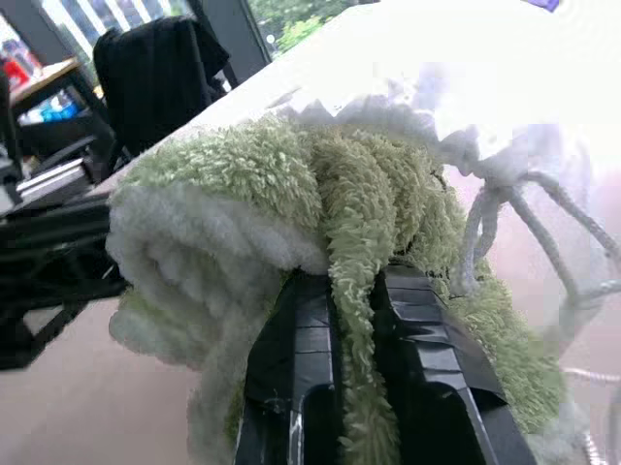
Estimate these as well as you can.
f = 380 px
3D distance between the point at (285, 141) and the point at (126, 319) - 6.8 centimeters
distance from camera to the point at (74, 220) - 10.3 centimeters
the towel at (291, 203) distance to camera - 7.4 centimeters
